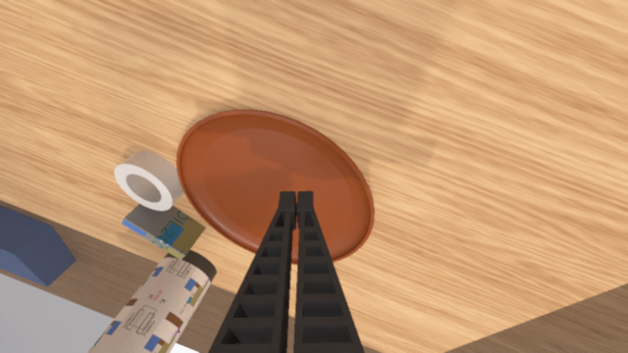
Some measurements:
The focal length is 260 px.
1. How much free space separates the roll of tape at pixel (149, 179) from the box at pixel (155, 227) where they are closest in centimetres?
0.5
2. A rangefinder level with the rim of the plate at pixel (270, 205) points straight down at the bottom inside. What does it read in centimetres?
0.8
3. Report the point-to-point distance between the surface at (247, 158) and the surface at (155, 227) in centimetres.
12.5
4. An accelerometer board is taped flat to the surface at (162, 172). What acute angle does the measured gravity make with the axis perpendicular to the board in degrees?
90
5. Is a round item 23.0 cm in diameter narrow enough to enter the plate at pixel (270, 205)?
No.
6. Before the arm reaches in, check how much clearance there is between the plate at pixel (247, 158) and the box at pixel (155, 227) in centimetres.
2.6
